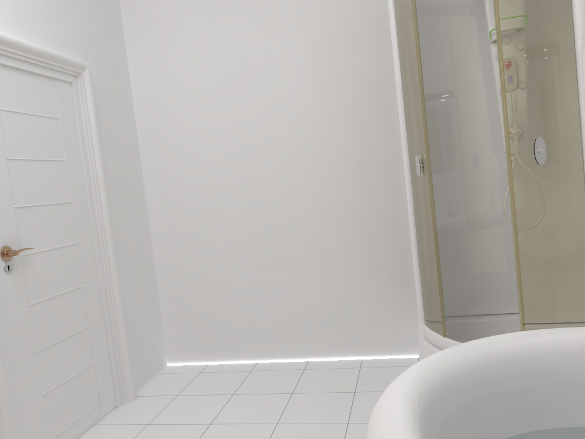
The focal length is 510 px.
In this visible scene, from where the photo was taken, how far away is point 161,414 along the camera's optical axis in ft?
8.59

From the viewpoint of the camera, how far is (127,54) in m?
3.23

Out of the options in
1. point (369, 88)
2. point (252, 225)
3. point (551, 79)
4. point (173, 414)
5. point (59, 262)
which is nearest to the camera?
point (551, 79)

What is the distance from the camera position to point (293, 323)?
3.16 meters

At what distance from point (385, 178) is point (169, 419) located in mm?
1749

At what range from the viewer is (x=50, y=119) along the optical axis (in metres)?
2.46

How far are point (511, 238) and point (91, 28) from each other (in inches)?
104

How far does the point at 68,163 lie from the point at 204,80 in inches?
39.6

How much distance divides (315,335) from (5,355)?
171 centimetres

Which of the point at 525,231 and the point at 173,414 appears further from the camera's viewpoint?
the point at 173,414

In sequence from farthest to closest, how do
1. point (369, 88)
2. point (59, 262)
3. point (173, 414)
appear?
point (369, 88), point (173, 414), point (59, 262)

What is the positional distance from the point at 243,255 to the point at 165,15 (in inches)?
61.7

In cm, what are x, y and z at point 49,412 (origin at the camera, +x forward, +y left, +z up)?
(227, 109, -87)

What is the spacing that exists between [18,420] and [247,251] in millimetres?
1519

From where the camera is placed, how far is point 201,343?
331 cm

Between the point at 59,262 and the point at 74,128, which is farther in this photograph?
the point at 74,128

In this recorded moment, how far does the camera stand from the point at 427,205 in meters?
2.39

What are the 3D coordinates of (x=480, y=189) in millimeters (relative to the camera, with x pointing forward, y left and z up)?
(2828, -1047, 167)

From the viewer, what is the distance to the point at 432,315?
248cm

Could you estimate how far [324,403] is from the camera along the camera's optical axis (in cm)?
252

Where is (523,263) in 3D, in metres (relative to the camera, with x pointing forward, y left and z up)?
(2.02, -0.92, -0.18)

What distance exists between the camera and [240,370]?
3.13 metres

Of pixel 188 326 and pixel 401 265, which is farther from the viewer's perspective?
pixel 188 326
